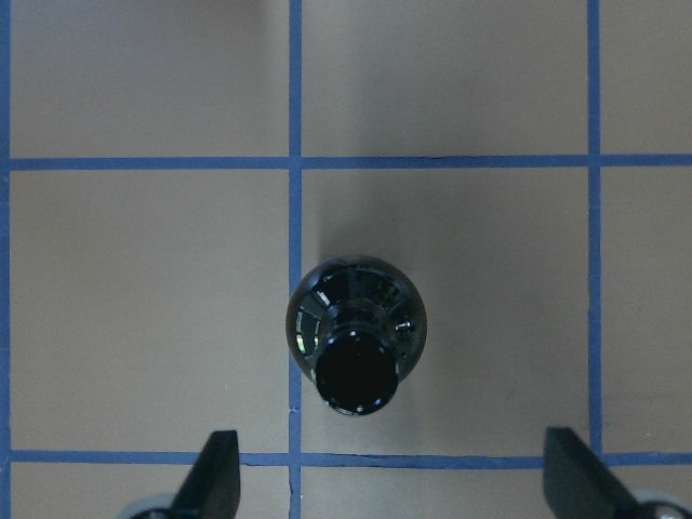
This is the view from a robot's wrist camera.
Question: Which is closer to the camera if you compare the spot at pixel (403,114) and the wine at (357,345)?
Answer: The wine at (357,345)

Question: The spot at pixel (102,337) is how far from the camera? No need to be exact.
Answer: Roughly 41cm

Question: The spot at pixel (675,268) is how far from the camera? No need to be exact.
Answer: Roughly 40cm

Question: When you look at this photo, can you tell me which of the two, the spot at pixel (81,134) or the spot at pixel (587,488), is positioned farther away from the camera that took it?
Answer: The spot at pixel (81,134)

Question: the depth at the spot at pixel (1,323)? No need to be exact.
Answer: Roughly 41cm

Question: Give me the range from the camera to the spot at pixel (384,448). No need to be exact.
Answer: Roughly 40cm

